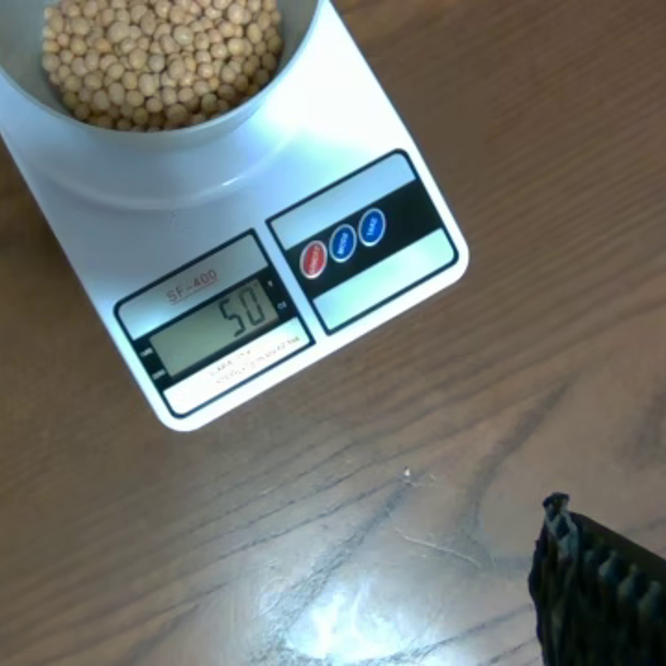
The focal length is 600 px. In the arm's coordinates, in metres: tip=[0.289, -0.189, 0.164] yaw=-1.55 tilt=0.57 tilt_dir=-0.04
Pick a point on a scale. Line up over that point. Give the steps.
Scale: pixel (258, 232)
Spot straight below the gripper: (237, 453)
Error right in the image ≈ 0.008 m
Error up in the image ≈ 0.092 m
Image right, in the arm's axes = (cos(yaw), sin(yaw)) = (cos(-1.55), sin(-1.55)) = (0.021, -1.000)
Image up, in the arm's axes = (-sin(yaw), cos(yaw)) = (1.000, 0.021)
Move = error right * image right + error up * image up = 0.008 * (0.021, -1.000) + 0.092 * (1.000, 0.021) = (0.092, -0.006) m
Target = tip + move = (0.289, -0.189) + (0.092, -0.006) = (0.381, -0.195) m
Length of the move = sqrt(0.092^2 + (-0.006)^2) = 0.092 m
Lined up before the move (within 0.02 m)? 0.092 >= 0.02, so no
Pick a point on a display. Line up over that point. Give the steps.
Display: pixel (241, 311)
Spot straight below the gripper: (237, 453)
Error right in the image ≈ 0.001 m
Error up in the image ≈ 0.060 m
Image right, in the arm's axes = (cos(yaw), sin(yaw)) = (cos(-1.55), sin(-1.55)) = (0.021, -1.000)
Image up, in the arm's axes = (-sin(yaw), cos(yaw)) = (1.000, 0.021)
Move = error right * image right + error up * image up = 0.001 * (0.021, -1.000) + 0.060 * (1.000, 0.021) = (0.060, 0.000) m
Target = tip + move = (0.289, -0.189) + (0.060, 0.000) = (0.349, -0.189) m
Length of the move = sqrt(0.060^2 + 0.000^2) = 0.060 m
Lined up before the move (within 0.02 m)? 0.060 >= 0.02, so no
